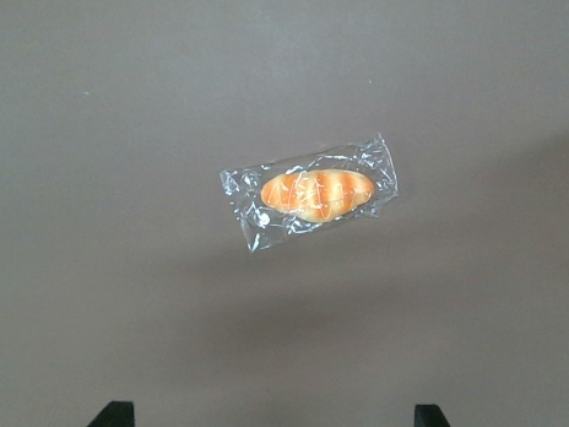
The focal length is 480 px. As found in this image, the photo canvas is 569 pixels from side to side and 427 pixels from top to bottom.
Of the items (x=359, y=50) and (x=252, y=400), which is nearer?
(x=359, y=50)

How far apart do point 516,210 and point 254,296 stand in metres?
0.34

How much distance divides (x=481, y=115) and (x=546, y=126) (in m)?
0.08

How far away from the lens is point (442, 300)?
23.50 inches

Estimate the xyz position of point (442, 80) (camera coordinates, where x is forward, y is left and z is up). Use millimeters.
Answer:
(552, -184, 155)

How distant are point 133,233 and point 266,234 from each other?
0.533 ft

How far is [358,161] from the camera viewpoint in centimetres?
56.3

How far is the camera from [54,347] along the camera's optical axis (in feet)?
2.01

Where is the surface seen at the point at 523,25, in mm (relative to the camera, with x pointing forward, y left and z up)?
(540, -274, 216)

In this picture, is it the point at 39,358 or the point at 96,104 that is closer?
the point at 96,104

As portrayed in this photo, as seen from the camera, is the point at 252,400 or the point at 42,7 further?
the point at 252,400

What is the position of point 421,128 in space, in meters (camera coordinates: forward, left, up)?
(0.561, -0.162, 0.101)

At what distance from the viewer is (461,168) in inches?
22.41

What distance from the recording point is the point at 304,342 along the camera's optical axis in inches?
23.89

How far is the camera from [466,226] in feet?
1.91

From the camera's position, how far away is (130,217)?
582 millimetres

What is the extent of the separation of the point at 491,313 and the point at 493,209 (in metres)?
0.14

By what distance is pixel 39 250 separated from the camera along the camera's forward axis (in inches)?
23.26

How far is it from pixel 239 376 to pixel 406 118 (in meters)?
0.39

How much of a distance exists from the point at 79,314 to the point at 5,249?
11.7 cm

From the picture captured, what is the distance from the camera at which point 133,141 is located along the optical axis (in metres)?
0.57
